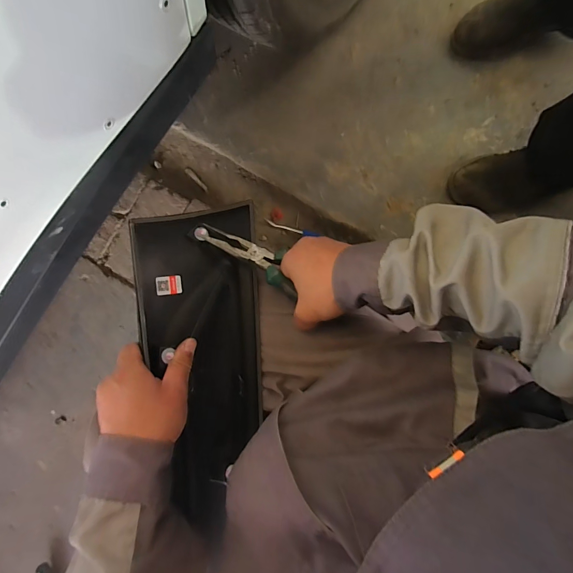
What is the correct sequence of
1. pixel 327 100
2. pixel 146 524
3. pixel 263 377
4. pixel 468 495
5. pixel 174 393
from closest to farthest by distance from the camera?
pixel 468 495 → pixel 146 524 → pixel 174 393 → pixel 263 377 → pixel 327 100

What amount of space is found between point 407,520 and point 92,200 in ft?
1.608

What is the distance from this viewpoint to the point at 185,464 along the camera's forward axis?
15.38 inches

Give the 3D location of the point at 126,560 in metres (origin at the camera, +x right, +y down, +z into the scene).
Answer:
(-0.125, 0.213, 0.268)

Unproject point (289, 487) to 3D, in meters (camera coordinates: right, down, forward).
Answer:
(0.001, 0.143, 0.248)

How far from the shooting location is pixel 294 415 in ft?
1.016

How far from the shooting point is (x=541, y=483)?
150mm

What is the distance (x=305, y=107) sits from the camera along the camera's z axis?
0.751 meters

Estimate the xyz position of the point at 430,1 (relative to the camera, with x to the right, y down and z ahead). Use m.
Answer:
(0.317, -0.630, 0.757)

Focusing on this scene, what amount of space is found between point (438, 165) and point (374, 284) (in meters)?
0.538

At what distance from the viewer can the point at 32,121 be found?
0.315m

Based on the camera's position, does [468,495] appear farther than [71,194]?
No

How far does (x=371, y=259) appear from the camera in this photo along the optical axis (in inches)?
12.46

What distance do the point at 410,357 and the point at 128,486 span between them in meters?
0.291

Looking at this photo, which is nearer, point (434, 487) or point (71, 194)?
point (434, 487)

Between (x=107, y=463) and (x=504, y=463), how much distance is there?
0.301 m

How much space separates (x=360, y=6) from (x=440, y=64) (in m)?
0.228

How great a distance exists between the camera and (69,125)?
35.7cm

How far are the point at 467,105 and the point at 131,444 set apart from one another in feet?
2.772

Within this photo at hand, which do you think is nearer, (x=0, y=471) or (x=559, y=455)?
(x=559, y=455)

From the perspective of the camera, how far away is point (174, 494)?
380 millimetres

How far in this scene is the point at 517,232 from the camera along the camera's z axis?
10.62 inches

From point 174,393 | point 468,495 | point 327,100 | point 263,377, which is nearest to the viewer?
point 468,495
